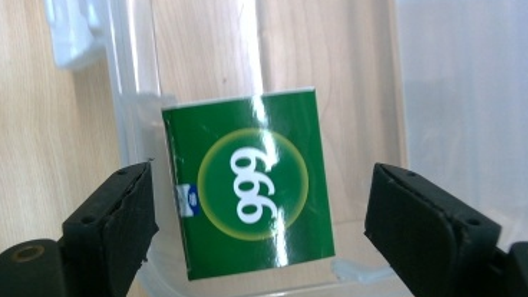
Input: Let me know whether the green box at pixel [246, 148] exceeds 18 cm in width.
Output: no
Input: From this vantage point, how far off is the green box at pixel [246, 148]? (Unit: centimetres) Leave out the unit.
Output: 14.7
